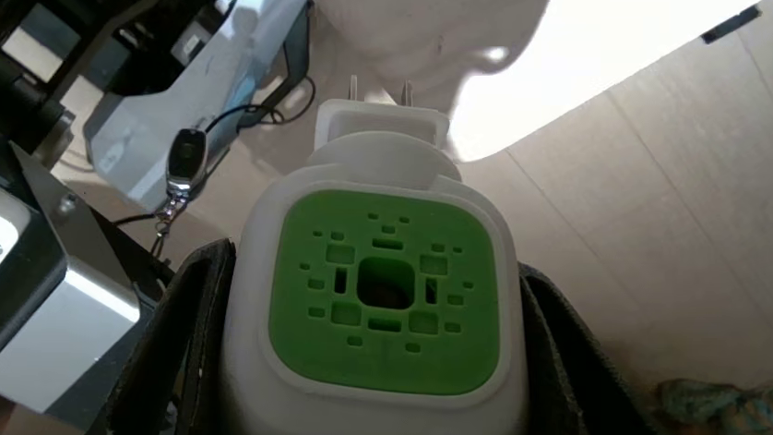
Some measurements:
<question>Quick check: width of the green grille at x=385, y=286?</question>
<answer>3.8 centimetres</answer>
